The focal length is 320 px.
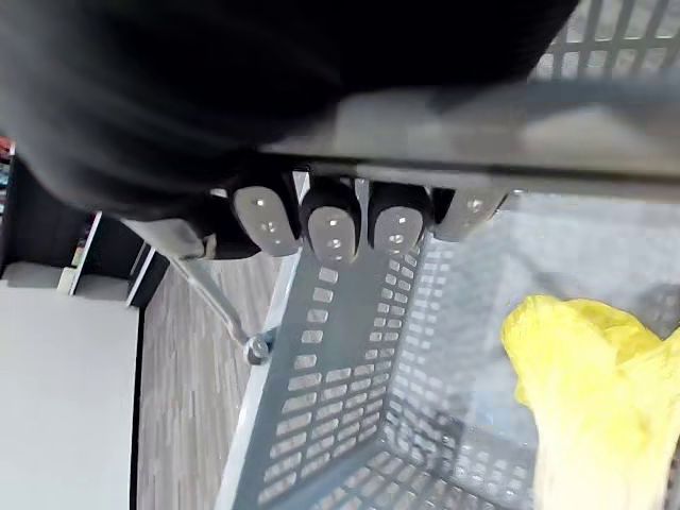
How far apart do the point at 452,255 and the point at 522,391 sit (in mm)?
118

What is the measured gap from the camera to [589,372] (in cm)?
15.4

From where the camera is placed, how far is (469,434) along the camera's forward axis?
28.1 centimetres

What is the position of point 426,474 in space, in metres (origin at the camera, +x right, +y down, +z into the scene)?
(0.085, 0.186, 0.288)

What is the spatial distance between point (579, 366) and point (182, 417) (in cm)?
181.3

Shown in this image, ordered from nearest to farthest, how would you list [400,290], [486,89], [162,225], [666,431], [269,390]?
1. [486,89]
2. [162,225]
3. [666,431]
4. [269,390]
5. [400,290]

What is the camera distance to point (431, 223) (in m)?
0.084

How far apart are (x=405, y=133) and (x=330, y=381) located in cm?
21.8

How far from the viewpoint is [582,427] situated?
0.477 feet

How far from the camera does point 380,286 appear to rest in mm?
281

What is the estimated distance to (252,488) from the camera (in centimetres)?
19.5

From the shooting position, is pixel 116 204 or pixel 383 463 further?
pixel 383 463

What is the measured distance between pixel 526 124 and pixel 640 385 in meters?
0.154

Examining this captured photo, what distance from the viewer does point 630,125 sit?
0.135 feet

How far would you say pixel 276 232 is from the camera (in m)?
0.086

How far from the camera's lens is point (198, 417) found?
1.446 m

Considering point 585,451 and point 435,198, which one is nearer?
point 435,198

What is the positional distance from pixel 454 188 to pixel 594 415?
14.7 centimetres

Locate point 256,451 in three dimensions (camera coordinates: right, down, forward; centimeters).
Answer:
(-4.5, 10.9, 19.1)

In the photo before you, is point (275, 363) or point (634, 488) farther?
point (275, 363)

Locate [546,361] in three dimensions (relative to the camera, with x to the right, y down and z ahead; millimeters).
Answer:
(118, 52, 176)

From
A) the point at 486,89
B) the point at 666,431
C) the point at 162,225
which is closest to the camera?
the point at 486,89
